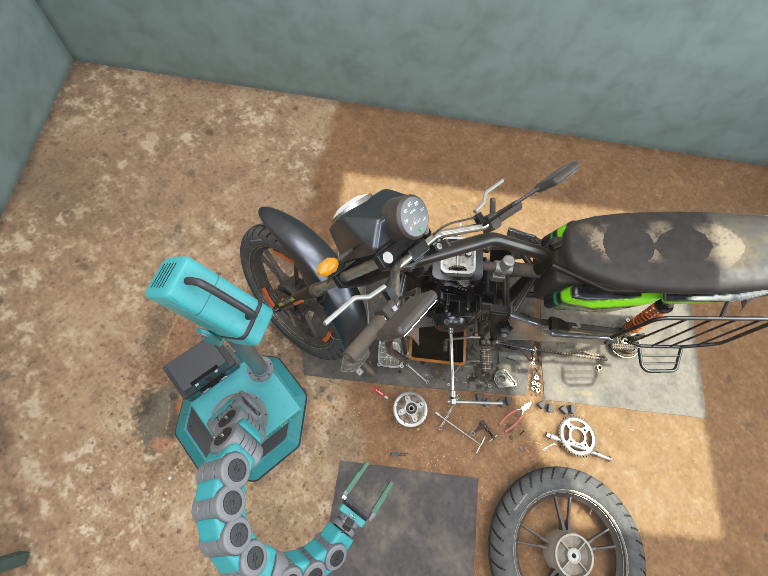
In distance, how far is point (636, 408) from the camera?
201.8cm

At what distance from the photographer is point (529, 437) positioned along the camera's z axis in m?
1.93

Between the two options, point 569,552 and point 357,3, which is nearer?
point 569,552

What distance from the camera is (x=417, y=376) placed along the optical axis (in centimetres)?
196.3

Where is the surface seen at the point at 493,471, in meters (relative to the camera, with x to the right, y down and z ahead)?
(0.453, 0.759, 1.860)

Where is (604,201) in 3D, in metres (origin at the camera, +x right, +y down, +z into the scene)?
(1.186, -0.465, 2.420)

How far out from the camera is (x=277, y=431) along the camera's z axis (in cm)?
167.5

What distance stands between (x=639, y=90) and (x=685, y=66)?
201 millimetres

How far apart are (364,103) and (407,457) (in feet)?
6.01

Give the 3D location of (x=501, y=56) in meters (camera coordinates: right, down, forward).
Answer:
(0.553, -1.090, 2.118)

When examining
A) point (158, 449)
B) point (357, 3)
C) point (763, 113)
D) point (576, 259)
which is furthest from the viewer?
point (763, 113)

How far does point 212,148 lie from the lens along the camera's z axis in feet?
7.46

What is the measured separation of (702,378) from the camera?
2.11 meters

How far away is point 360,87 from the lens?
2369 mm

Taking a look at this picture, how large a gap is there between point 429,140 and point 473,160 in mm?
262

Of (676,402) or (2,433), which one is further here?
(676,402)

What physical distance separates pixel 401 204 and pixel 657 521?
1.78 meters

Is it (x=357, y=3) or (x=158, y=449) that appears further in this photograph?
(x=357, y=3)

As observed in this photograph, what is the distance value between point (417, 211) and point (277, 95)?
1.73m

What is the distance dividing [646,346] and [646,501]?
68.0cm

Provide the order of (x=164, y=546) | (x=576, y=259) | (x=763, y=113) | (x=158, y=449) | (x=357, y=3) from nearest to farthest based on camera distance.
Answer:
1. (x=576, y=259)
2. (x=164, y=546)
3. (x=158, y=449)
4. (x=357, y=3)
5. (x=763, y=113)

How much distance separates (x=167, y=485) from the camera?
1714 mm

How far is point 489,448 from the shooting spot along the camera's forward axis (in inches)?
74.48
